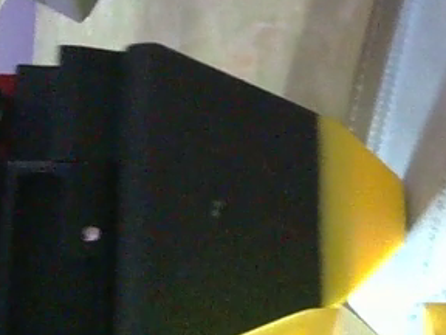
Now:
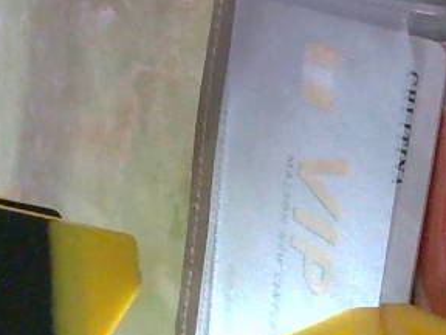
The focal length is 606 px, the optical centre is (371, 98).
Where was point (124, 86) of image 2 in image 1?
[243, 41]
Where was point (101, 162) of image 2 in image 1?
hidden
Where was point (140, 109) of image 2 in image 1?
[258, 61]
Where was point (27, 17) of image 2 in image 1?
out of view
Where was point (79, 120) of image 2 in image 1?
hidden
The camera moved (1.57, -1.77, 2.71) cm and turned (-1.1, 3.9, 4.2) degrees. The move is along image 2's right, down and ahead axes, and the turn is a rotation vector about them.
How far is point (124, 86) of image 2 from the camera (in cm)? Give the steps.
In image 1: (243, 41)
Lens distortion: small
Without the rotation = (243, 41) rotated by (1.1, -3.9, -4.2) degrees = (195, 39)
Parallax in x = 195 - 124 = 71 px
Pixels from centre = 195 - 371 = -176 px
Depth = (focal length * move right - pixels from centre * move ahead) / parallax = (606 * 1.57 - (-176) * 2.71) / 71 = (951.42 - (-476.96)) / 71 = 1428.38 / 71 = 20.1 cm
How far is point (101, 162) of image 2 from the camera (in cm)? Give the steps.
In image 1: hidden, so can't triangulate
Estimated depth ≈ 21.7 cm
